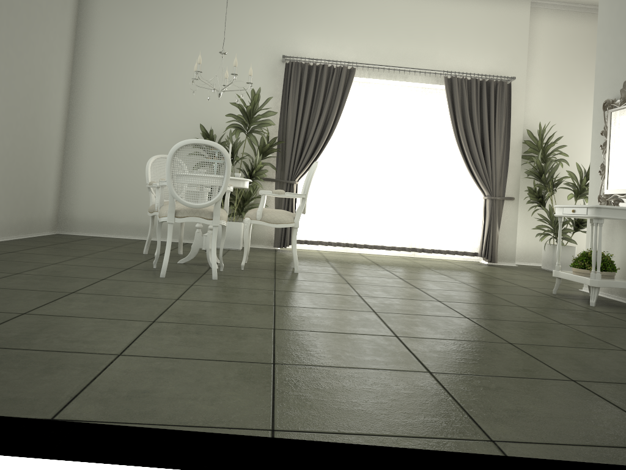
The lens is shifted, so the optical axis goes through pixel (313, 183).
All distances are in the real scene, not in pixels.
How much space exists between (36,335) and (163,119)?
5.53 m

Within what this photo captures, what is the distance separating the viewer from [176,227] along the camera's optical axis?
742 cm

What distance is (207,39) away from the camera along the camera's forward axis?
24.8 ft

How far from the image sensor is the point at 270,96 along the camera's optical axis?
7577mm

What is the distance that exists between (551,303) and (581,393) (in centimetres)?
241

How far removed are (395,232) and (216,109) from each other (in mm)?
3040

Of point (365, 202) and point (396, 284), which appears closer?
point (396, 284)

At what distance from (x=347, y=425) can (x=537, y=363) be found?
1.24m

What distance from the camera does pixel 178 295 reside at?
3364mm

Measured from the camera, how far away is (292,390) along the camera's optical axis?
5.91 ft

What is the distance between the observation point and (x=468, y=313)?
3.52 m

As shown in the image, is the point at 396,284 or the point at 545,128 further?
the point at 545,128

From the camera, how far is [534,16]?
8.20 metres

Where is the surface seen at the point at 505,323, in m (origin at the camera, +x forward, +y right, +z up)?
(3.28, 1.17, -0.85)

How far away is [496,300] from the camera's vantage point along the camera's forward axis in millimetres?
4218

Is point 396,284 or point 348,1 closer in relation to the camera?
point 396,284

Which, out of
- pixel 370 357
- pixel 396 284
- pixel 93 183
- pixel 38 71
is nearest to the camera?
pixel 370 357

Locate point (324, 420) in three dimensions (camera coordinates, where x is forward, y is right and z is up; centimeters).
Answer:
(157, 3, -68)

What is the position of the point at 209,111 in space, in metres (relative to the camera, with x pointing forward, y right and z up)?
(7.51, -1.43, 1.00)

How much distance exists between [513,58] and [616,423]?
6.92 metres

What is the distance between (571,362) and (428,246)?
5.12 meters

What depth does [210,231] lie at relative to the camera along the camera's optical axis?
499 centimetres

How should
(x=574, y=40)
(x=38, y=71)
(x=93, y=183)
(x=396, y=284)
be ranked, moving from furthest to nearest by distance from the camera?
(x=574, y=40), (x=93, y=183), (x=38, y=71), (x=396, y=284)
